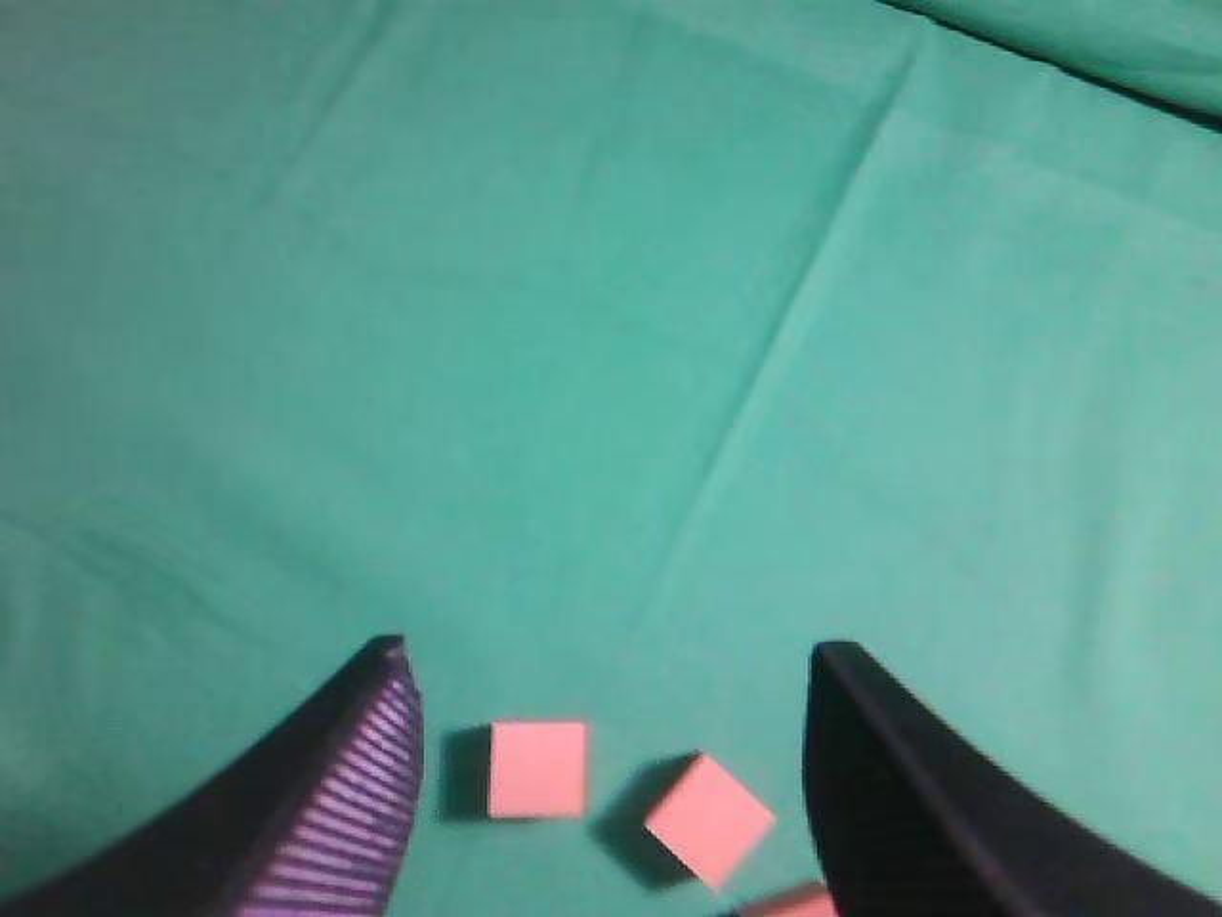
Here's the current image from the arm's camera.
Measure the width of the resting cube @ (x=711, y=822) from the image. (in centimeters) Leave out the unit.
3.0
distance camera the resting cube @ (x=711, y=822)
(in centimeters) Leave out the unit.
30.0
